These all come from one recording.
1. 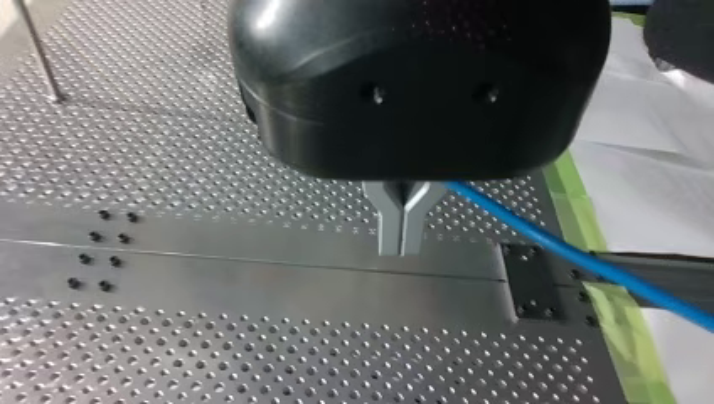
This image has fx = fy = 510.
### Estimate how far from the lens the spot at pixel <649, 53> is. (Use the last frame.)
The spot at pixel <649, 53> sits about 101.5 cm away.

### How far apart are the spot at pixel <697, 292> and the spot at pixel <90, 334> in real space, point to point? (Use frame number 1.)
My estimate is 65.5 cm.

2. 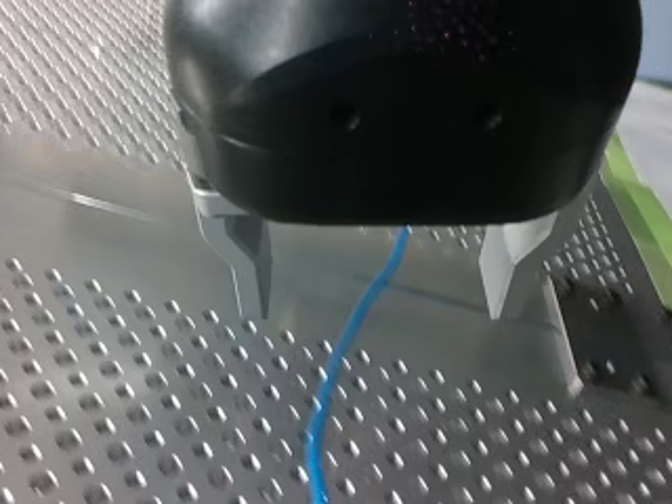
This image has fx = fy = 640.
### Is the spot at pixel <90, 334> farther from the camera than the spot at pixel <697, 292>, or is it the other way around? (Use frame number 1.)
The spot at pixel <697, 292>, by depth.

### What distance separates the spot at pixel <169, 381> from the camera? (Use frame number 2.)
28.0 cm or so.

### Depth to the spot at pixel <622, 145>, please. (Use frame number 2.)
The spot at pixel <622, 145> sits about 69.4 cm away.

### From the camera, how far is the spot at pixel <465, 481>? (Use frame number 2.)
It's roughly 27.4 cm from the lens.

